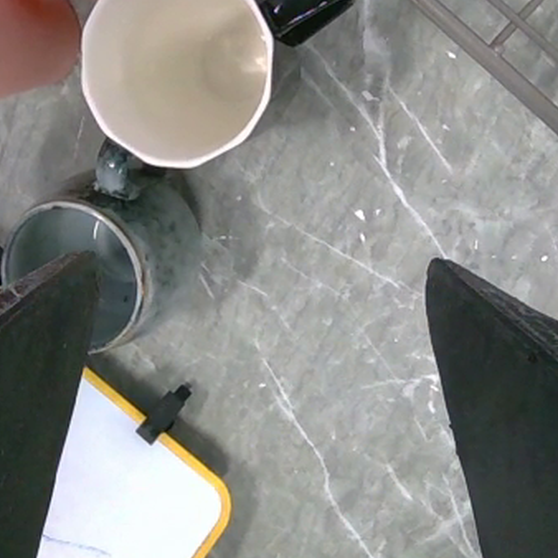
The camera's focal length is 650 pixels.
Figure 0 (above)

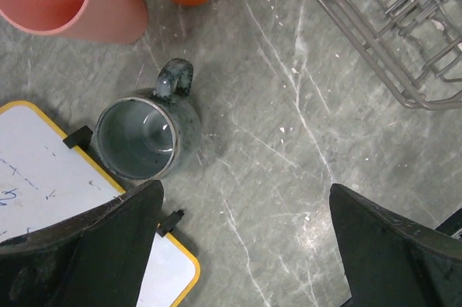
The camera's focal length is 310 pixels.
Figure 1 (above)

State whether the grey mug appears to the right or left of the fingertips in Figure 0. left
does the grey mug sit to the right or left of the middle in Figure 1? left
